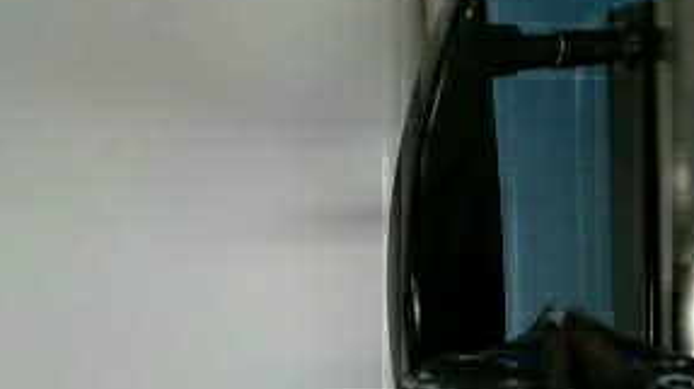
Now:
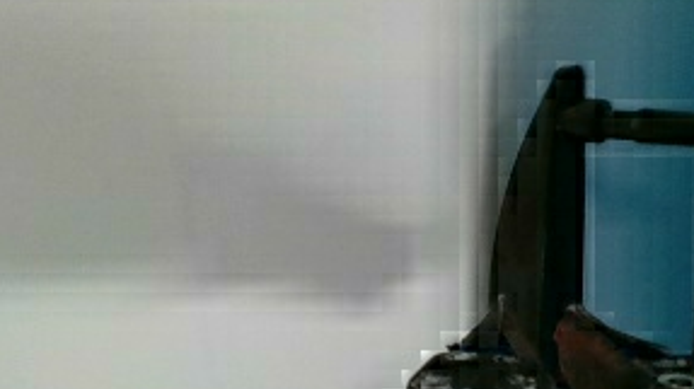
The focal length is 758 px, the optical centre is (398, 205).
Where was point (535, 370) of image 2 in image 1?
on the gripper
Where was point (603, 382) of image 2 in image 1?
on the gripper
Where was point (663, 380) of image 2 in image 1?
on the gripper
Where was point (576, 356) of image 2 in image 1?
on the gripper
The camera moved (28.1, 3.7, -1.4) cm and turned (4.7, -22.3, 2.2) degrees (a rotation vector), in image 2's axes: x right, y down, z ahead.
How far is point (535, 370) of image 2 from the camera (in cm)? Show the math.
Same point in image 1: it moves with the camera, so can't triangulate
Depth by eye ≈ 13.3 cm
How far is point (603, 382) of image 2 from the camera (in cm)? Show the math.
Same point in image 1: it moves with the camera, so can't triangulate
Depth by eye ≈ 15.1 cm
